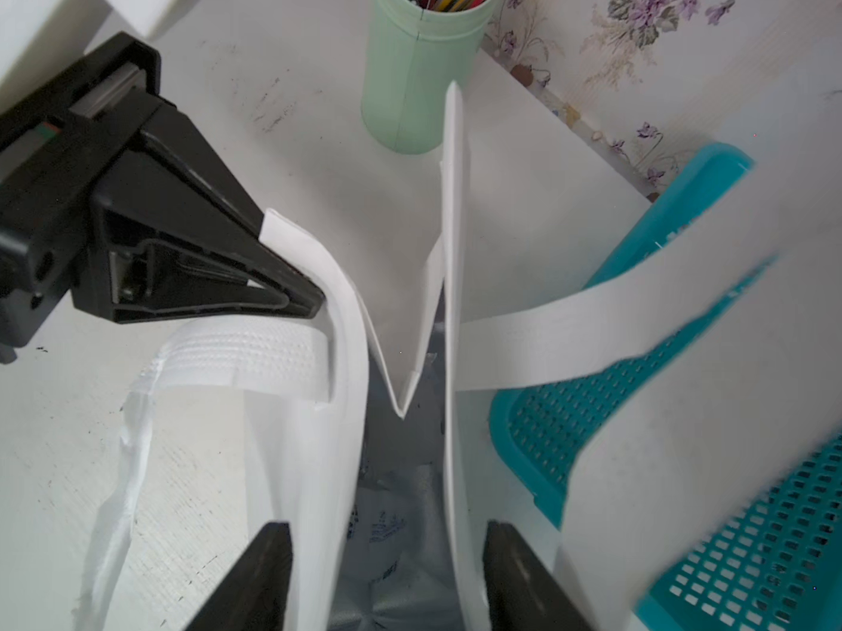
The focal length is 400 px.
Side offset from my fingertips to the pencil cup near <423, 45>? 3.0 cm right
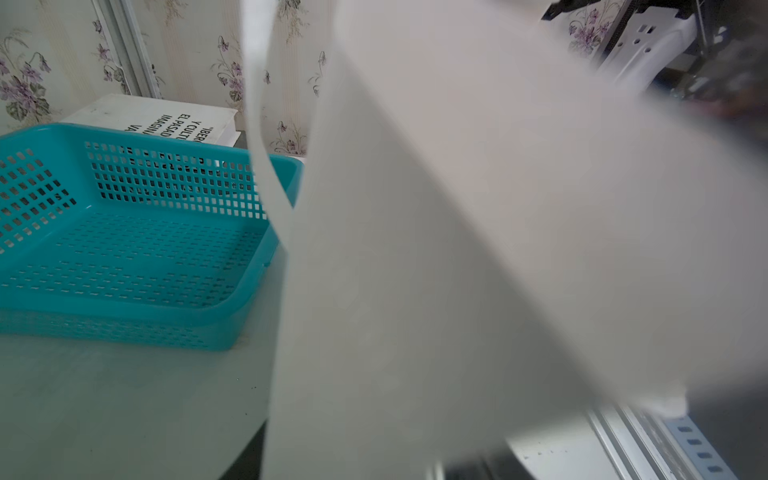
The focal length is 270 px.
Side offset from my fingertips to the blue basket near <140, 239>? 32.9 cm left
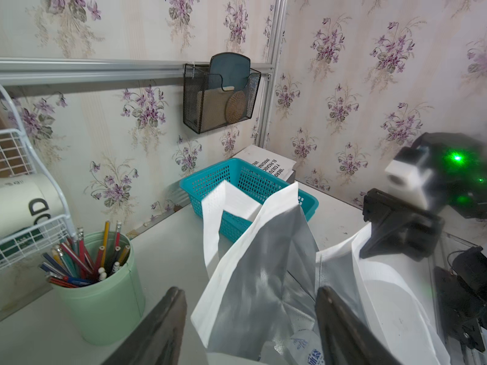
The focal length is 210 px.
Side offset from my fingertips to the green pencil cup near <105, 306>? 22.3 cm left
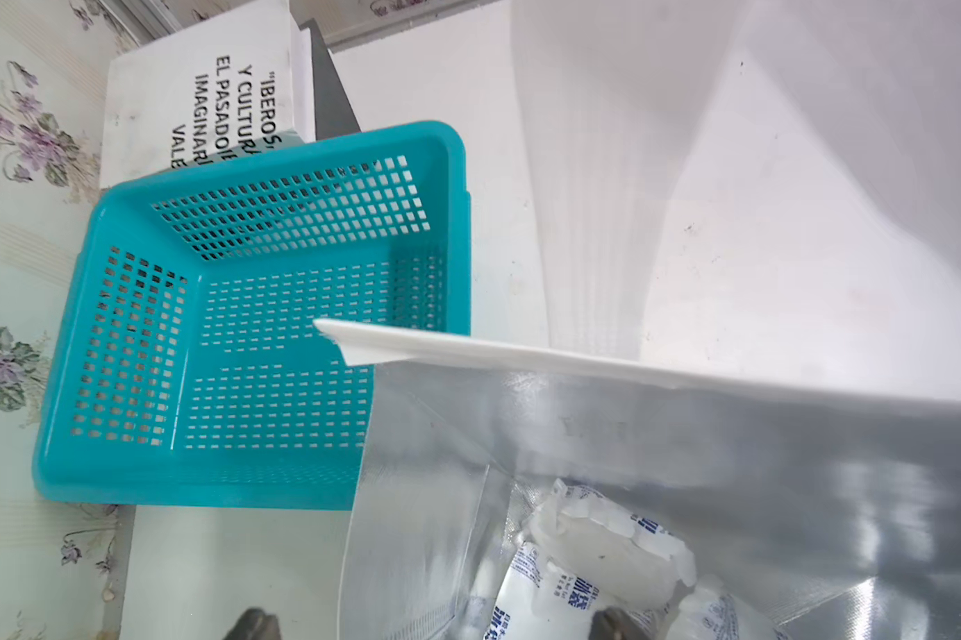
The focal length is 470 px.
Side offset from my fingertips to the blue basket near <206, 405>? 22.9 cm left
